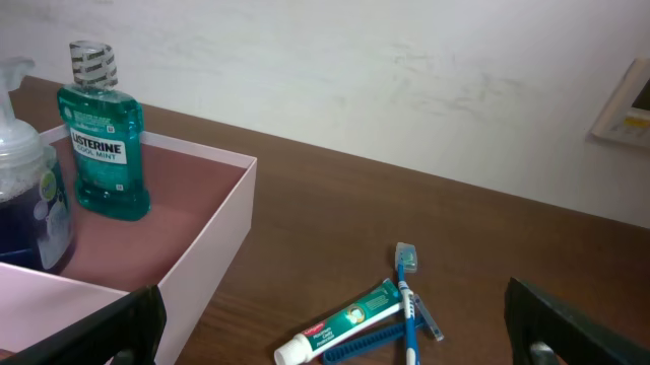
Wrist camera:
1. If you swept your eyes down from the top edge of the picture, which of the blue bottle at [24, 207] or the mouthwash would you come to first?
the mouthwash
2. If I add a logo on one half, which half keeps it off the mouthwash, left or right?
right
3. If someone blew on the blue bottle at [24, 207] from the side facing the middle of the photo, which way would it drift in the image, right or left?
left
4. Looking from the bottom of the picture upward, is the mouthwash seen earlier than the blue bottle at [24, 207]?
no
